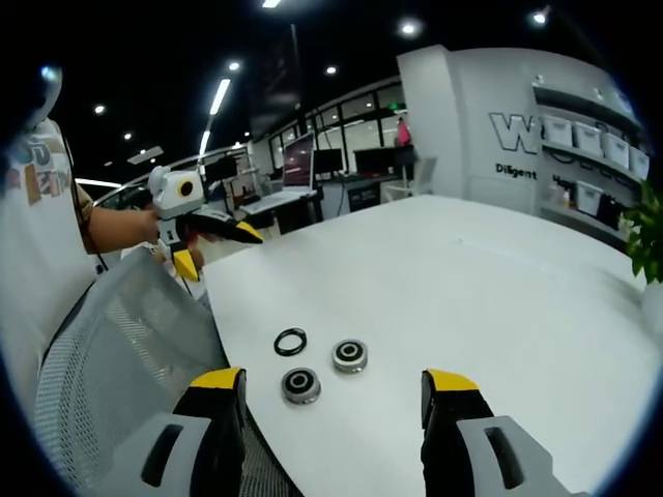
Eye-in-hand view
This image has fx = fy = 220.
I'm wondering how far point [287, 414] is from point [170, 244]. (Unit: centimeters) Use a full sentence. Point [287, 414] lies at a distance from point [170, 244] of about 24.2 cm.
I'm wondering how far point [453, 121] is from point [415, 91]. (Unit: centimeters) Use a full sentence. Point [453, 121] lies at a distance from point [415, 91] of about 57.7 cm.
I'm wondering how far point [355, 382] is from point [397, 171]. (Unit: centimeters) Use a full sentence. Point [355, 382] lies at a distance from point [397, 171] of about 258.0 cm.
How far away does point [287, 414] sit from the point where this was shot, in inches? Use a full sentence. Point [287, 414] is at a depth of 7.2 in.
